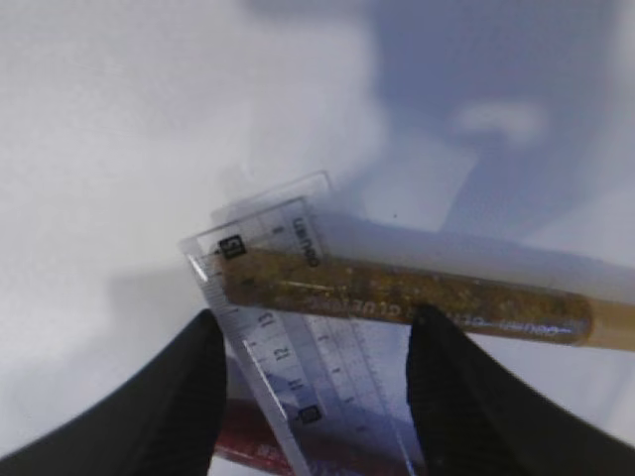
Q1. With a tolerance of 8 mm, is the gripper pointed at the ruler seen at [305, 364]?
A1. Nope

